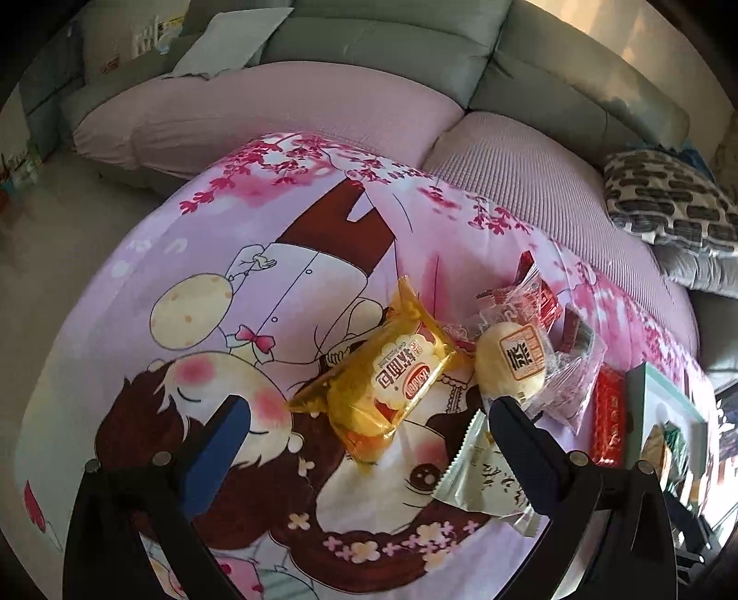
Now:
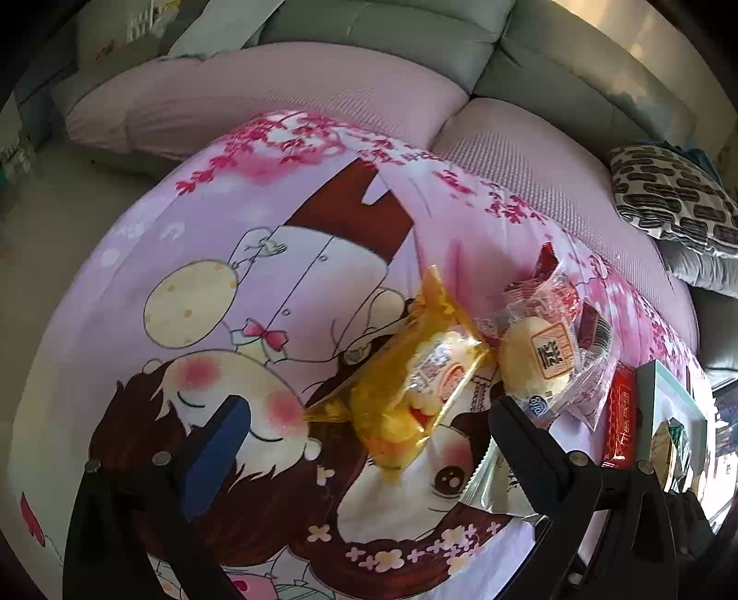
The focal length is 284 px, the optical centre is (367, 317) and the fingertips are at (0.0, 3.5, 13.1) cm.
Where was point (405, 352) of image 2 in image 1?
[372, 352]
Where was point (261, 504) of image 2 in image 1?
[246, 491]
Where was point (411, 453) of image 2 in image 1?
[382, 447]
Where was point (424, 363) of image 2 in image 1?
[389, 361]
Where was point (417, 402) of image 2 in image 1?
[383, 397]
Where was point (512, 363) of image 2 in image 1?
[483, 365]
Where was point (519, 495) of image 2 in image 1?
[496, 494]
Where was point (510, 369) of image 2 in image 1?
[482, 372]
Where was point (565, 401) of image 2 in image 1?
[542, 402]
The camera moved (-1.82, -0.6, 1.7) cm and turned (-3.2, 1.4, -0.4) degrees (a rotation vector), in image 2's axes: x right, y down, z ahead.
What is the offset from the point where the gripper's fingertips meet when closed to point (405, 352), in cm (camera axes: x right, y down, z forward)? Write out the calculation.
In image 1: (372, 352)
Lens distortion: small
Corrected for the turn = (372, 352) rotated by (3.2, -1.4, 0.4) degrees = (365, 336)
Shift in x = 365 - 405 = -40 px
Pixels from centre = 365 - 367 = -2 px
Depth = (focal length × move right - pixels from centre × move ahead) / shift = (284 × (-1.82) - (-2) × 1.7) / (-40) = (-516.88 - (-3.4)) / (-40) = -513.48 / (-40) = 12.8 cm
Right of the camera = (x - centre x) × depth / focal length = (405 - 367) × 12.8 / 284 = 1.7 cm
Down from the camera = (y - centre y) × depth / focal length = (352 - 317) × 12.8 / 284 = 1.6 cm
From the fingertips = (right, down, depth) - fingertips = (1.7, 1.6, 12.8) - (0.0, 3.5, 13.1) = (1.7, -1.9, -0.3) cm
Is that point where the fingertips would close? no
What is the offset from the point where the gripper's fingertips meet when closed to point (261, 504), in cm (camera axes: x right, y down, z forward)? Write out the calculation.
In image 1: (246, 491)
Lens distortion: large, but it has little effect on this depth
Corrected for the turn = (246, 491) rotated by (3.2, -1.4, 0.4) degrees = (241, 471)
Shift in y = 471 - 504 = -33 px
Pixels from centre = 471 - 317 = 154 px
Depth = (focal length × move down - pixels from centre × move ahead) / shift = (284 × (-0.6) - 154 × 1.7) / (-33) = (-170.4 - 261.8) / (-33) = -432.2 / (-33) = 13.1 cm
Right of the camera ≈ -6.2 cm
Down from the camera ≈ 10.9 cm
From the fingertips = (right, down, depth) - fingertips = (-6.2, 10.9, 13.1) - (0.0, 3.5, 13.1) = (-6.2, 7.4, 0.0) cm
Is that point where the fingertips would close? no
